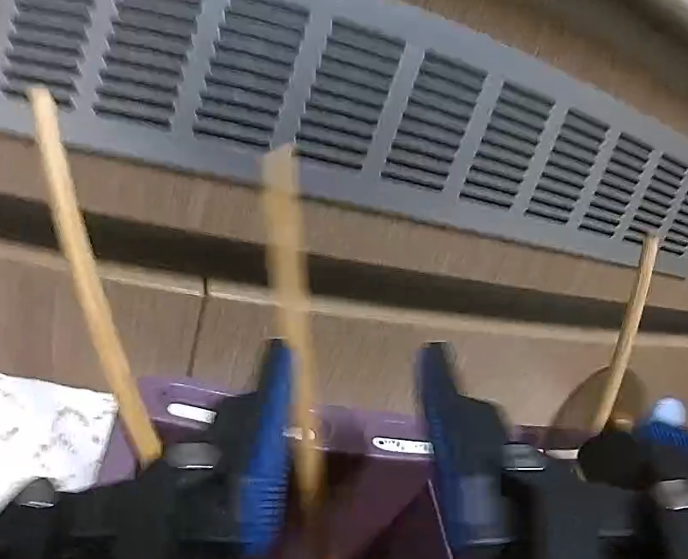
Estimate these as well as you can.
Input: Checking: how far is the spot at <255, 285> from my camera right now (metres)?
Output: 0.230 meters from the camera.
Input: I need the actual distance from the spot at <177, 432> to the spot at <494, 436>, not the on-screen one. In metres, please.
Output: Somewhere around 0.086 meters.
Input: Looking at this photo, what's the depth of the spot at <494, 436> (metres)?
Output: I'd estimate 0.094 meters.
